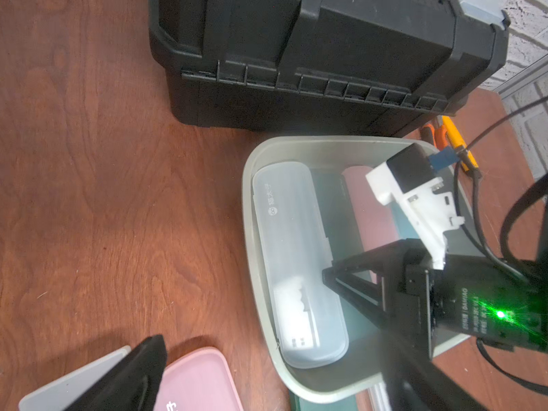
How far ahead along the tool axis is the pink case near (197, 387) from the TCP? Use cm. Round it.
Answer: roughly 6 cm
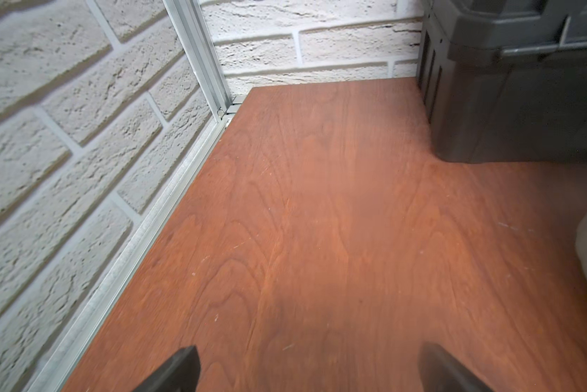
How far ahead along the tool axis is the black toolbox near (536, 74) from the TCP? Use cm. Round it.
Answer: roughly 12 cm
